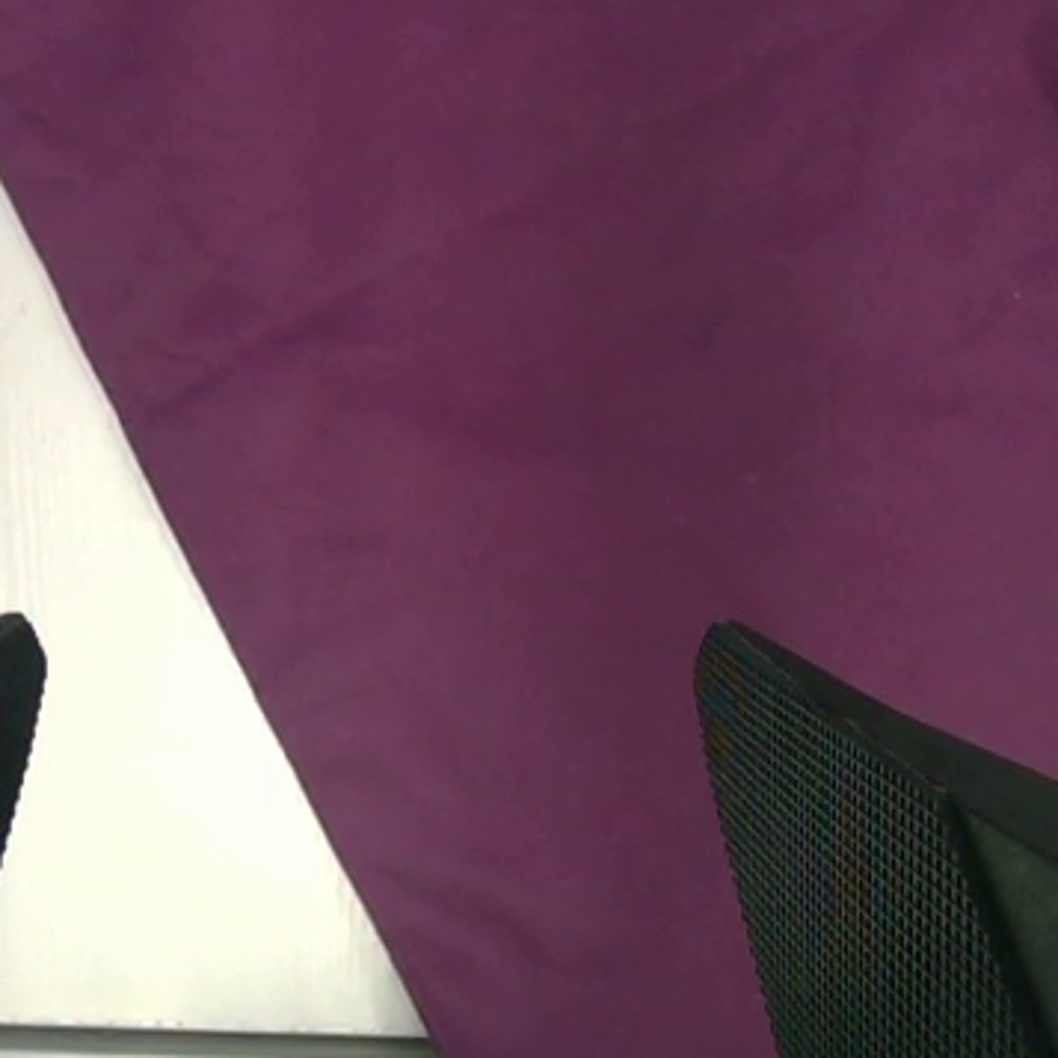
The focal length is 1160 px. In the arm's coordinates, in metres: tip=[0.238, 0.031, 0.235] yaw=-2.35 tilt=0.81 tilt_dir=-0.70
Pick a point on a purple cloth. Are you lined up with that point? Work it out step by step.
Purple cloth: at (594, 360)
Going straight down, the gripper lands at: (428, 509)
Offset right in the picture ≈ 0.052 m
Offset up in the picture ≈ 0.047 m
Picture right, in the arm's axes = (cos(yaw), sin(yaw)) = (cos(-2.35), sin(-2.35)) = (-0.703, -0.711)
Picture up, in the arm's axes = (-sin(yaw), cos(yaw)) = (0.711, -0.703)
Move = offset right · picture right + offset up · picture up = 0.052 · (-0.703, -0.711) + 0.047 · (0.711, -0.703) = (-0.003, -0.070) m
Target = tip + move = (0.238, 0.031) + (-0.003, -0.070) = (0.235, -0.039) m
Distance to move = √((-0.003)² + (-0.070)²) = 0.070 m
Lined up (within 0.02 m)? 0.070 ≥ 0.02, so no
